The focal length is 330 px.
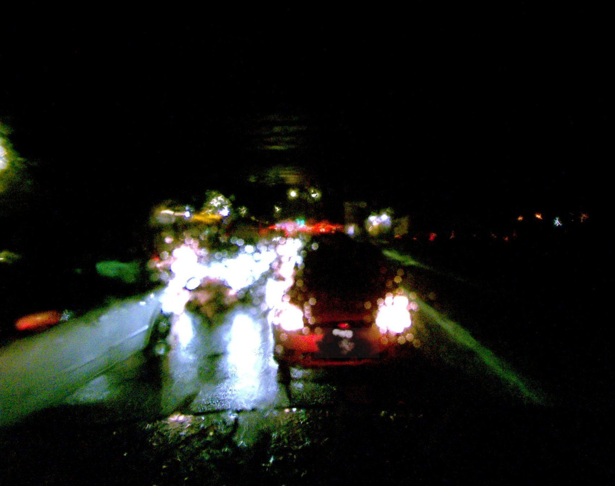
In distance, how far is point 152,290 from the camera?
183 inches

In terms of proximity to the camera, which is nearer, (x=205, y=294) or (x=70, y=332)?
(x=70, y=332)

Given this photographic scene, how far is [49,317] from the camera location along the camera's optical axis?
2907 mm

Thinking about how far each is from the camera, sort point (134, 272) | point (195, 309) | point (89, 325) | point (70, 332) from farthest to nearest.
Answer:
1. point (195, 309)
2. point (134, 272)
3. point (89, 325)
4. point (70, 332)

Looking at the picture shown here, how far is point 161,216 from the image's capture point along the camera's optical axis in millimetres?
23372

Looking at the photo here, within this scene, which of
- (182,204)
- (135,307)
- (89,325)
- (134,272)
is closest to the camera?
(89,325)

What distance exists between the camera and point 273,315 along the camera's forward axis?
406cm

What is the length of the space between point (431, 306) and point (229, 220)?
43.2ft

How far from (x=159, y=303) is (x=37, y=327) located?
5.62 feet

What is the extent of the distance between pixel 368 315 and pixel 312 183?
764 inches

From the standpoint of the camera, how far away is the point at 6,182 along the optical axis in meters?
13.1

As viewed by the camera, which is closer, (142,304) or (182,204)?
(142,304)

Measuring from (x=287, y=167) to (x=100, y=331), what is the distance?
14.2 metres

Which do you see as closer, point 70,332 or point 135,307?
point 70,332

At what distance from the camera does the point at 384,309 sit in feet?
12.1

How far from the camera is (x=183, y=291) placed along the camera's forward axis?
327 inches

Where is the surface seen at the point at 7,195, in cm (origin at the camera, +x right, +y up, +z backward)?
(-1066, 172, -1313)

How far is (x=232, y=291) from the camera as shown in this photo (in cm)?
856

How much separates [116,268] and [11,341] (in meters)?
1.72

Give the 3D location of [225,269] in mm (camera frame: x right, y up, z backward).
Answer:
(-2009, -655, -8563)

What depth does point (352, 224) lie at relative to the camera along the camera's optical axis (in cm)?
4929

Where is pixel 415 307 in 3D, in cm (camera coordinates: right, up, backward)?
(231, -136, -685)

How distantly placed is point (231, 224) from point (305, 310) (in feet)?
48.1
